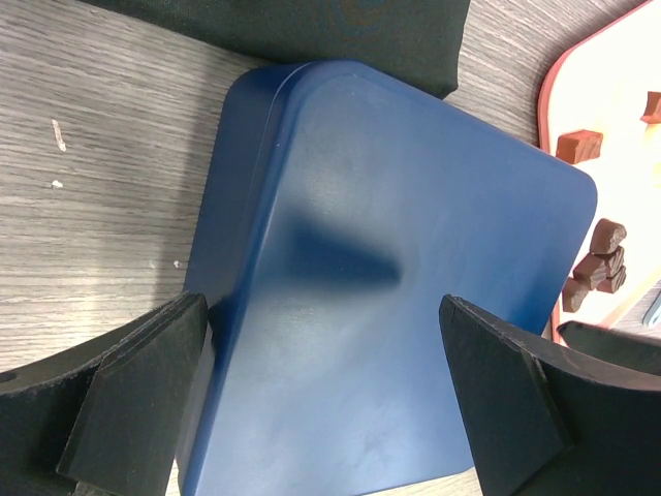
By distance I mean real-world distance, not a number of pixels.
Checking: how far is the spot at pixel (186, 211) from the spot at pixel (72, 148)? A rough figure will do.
48 mm

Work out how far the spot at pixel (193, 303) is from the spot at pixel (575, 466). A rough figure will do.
108 mm

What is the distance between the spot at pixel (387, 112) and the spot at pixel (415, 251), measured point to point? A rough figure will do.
53 mm

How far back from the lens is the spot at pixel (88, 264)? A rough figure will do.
163 mm

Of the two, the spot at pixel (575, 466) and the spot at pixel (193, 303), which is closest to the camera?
the spot at pixel (575, 466)

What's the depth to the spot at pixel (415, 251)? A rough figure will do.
156 mm

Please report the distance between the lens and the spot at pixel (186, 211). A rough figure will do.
177 mm

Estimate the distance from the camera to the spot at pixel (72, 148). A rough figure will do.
148 mm

